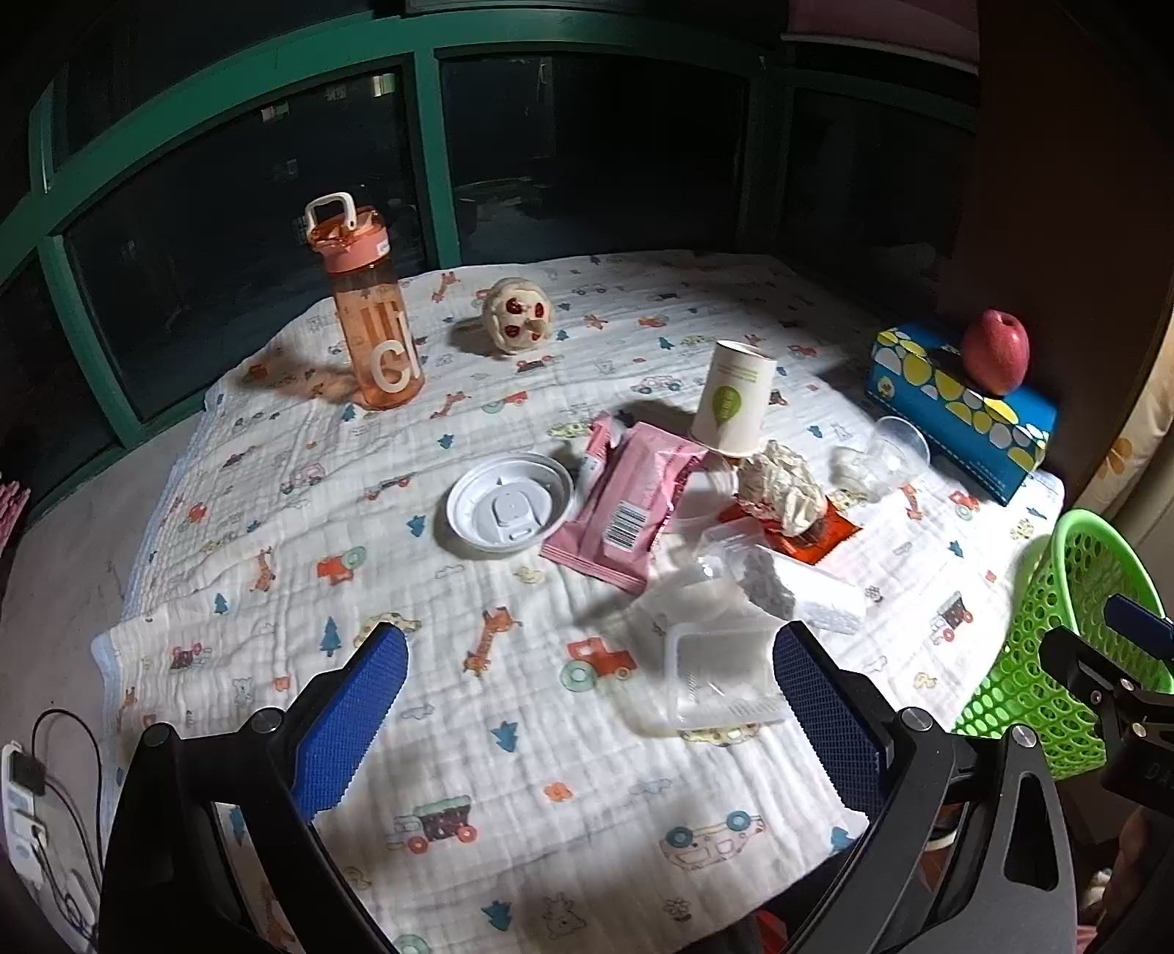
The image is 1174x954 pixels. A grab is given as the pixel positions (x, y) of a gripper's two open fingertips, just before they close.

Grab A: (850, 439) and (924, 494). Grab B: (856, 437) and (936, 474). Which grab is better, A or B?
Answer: B

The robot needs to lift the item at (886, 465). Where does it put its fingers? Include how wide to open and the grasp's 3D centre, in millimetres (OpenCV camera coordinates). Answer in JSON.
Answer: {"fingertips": [[874, 423], [919, 484]], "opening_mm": 83, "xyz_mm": [281, -43, 338]}

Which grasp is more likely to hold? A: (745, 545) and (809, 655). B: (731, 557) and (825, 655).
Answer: A

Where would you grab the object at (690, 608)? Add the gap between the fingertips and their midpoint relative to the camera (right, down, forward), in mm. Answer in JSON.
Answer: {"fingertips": [[731, 652], [803, 555]], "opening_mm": 80, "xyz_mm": [100, 54, 225]}

